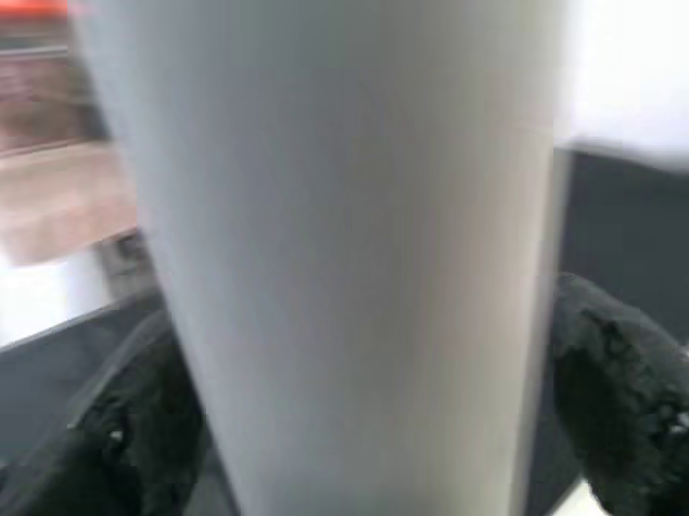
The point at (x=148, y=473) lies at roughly 0.065 m from the camera.
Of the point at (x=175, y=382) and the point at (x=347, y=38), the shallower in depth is the point at (x=347, y=38).
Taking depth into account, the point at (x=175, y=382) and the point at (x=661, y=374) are 0.070 m apart.
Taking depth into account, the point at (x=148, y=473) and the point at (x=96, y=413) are 0.012 m apart.
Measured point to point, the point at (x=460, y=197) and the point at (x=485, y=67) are 0.013 m apart.
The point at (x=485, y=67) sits 0.043 m from the camera.
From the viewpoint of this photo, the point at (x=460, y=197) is 0.047 m away.
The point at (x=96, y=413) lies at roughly 0.060 m from the camera.
